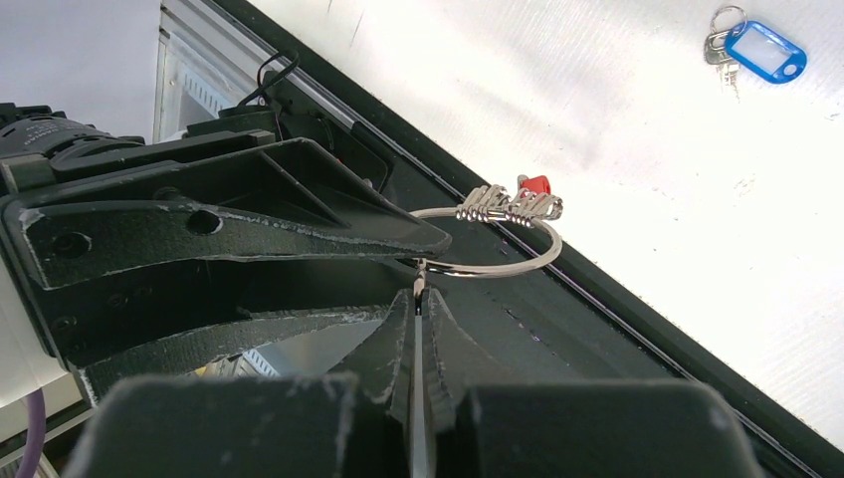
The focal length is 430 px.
1. How long is the blue-tagged key in actual size, in centimeters? Return JSON.
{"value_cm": 4.9}
2. Please give distance of the black strip @ 628,311 from the blue-tagged key @ 771,57. Report lengths in centimeters. Return JSON.
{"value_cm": 21.0}
3. Which one is farther, camera-wise: the black strip @ 628,311 or the blue-tagged key? Return JSON.
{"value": "black strip"}
